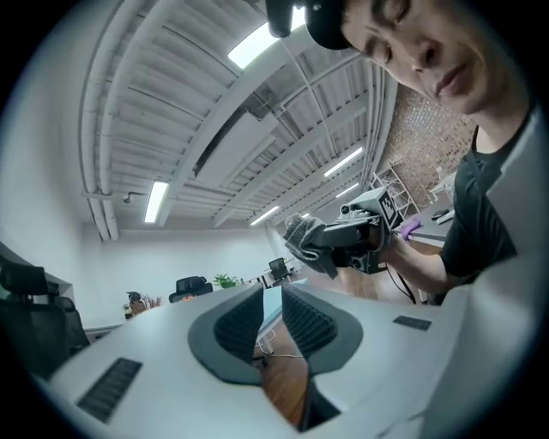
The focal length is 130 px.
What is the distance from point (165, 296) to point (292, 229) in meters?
3.911

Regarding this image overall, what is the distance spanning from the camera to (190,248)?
3468 millimetres

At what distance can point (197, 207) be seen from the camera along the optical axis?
366.2 cm

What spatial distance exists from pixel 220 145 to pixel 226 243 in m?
3.543

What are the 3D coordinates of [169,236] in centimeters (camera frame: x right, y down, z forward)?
(-301.1, 53.2, 313.3)

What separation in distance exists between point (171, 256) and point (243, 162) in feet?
10.259

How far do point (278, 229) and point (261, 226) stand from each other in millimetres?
1021

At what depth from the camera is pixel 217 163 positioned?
88.56 inches

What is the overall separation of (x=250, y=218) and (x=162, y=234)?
11.957 ft

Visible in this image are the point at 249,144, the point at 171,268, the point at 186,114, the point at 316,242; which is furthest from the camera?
the point at 171,268

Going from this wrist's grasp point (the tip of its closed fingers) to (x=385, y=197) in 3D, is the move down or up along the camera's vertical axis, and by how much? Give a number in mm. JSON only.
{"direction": "up", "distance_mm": 91}

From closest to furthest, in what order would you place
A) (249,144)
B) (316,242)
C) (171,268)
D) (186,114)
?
(316,242)
(186,114)
(249,144)
(171,268)

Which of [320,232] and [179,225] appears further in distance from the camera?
[179,225]

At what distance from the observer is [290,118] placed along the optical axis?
2308mm

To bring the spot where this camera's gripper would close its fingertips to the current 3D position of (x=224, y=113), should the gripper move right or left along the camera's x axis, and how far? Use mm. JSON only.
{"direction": "left", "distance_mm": 718}

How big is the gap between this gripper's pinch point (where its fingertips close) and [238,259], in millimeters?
4929

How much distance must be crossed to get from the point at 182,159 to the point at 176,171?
12.50 inches

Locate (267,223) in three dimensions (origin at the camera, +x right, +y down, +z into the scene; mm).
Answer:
(-338, 275, 6388)

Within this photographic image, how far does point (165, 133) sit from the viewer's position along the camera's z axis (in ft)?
4.830

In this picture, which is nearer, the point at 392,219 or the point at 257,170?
the point at 392,219

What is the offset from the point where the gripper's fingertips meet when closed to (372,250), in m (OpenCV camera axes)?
(0.164, 0.004, 0.081)

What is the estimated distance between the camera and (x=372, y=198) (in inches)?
7.69

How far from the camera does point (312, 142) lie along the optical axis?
9.276 ft

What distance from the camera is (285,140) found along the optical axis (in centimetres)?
282.4

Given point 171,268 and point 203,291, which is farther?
point 171,268

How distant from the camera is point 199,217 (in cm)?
416.8

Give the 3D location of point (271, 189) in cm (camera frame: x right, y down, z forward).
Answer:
(-9.1, -103.2, 457.0)
